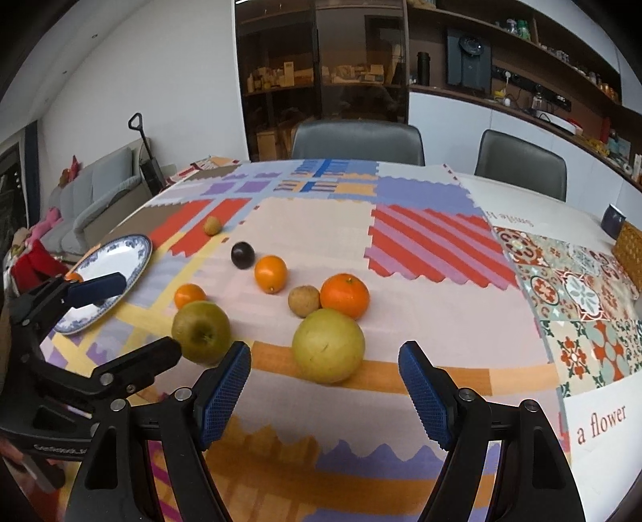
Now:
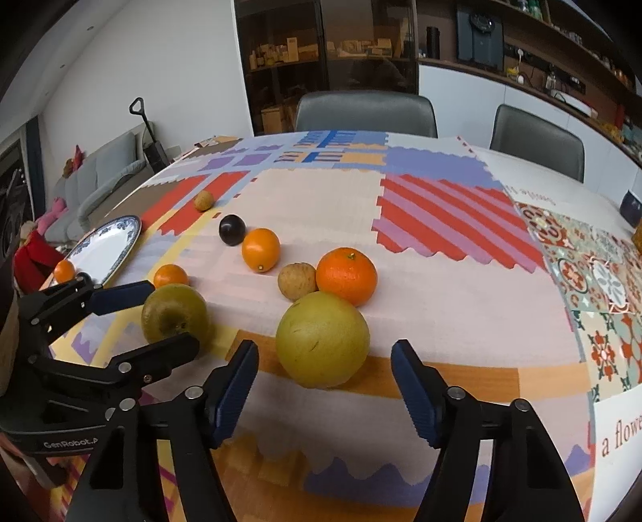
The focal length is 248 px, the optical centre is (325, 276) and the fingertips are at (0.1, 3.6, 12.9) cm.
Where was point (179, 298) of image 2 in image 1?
[208, 313]
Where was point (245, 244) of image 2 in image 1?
[257, 269]
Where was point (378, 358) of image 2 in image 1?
[372, 361]
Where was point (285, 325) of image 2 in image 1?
[301, 333]
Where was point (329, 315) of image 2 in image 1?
[335, 325]
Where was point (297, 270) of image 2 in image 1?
[305, 291]
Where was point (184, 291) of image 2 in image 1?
[212, 307]
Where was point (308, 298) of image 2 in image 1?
[317, 313]
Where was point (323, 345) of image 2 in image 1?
[331, 348]
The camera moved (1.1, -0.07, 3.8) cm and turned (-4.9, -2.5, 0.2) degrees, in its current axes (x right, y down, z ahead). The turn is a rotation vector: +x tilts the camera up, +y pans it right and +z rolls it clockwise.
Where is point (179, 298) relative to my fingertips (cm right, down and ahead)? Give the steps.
Same point in image 1: (208, 313)
Lens distortion: too large to triangulate
Depth by eye ≈ 13.0 cm
Right of the camera ≈ -8.7 cm
Down from the camera ≈ 1.3 cm
From the fingertips = (right, down, depth) - fingertips = (-8.7, 1.3, 13.0) - (0.1, 3.6, 12.9) = (-8.8, -2.3, 0.1) cm
Would closing now pinch that exact spot? no
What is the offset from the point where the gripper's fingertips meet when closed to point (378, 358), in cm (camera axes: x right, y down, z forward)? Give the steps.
Same point in image 1: (372, 361)
Lens distortion: too large to triangulate
Depth by eye ≈ 14.1 cm
Right of the camera ≈ 3.2 cm
Down from the camera ≈ 4.9 cm
From the fingertips = (right, down, depth) - fingertips = (3.2, 4.9, 14.1) - (0.1, 3.6, 12.9) = (3.1, 1.3, 1.2) cm
Would closing now pinch that exact spot? maybe
